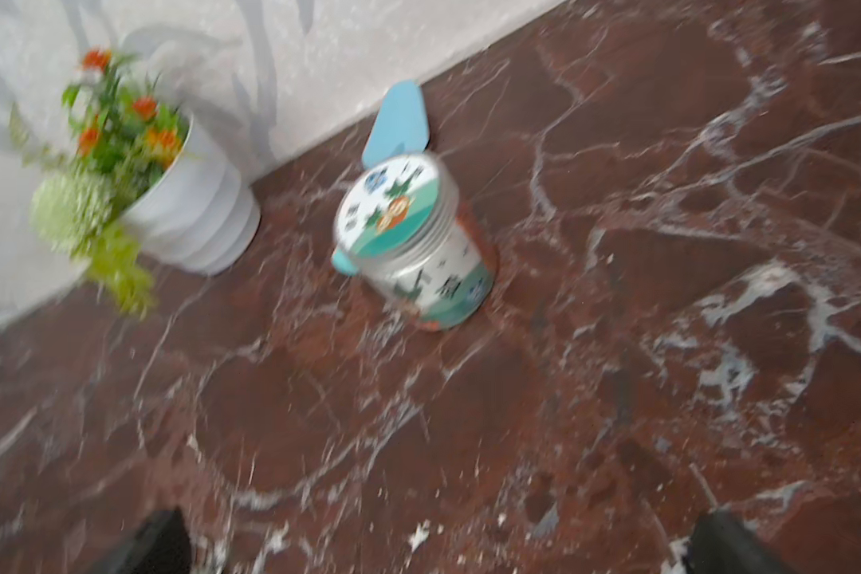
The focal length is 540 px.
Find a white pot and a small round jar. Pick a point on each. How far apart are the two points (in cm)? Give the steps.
White pot: pixel (192, 220), depth ~ 49.1 cm
Small round jar: pixel (410, 237), depth ~ 31.7 cm
Difference across the image ~ 20.6 cm
Depth difference = 49.1 - 31.7 = 17.4 cm
Straight-line distance = sqrt(difference across the image**2 + depth difference**2) = sqrt(20.6**2 + 17.4**2) = 27.0 cm
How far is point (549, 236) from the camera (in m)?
0.379
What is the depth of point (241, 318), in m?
0.495
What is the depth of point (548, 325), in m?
0.342
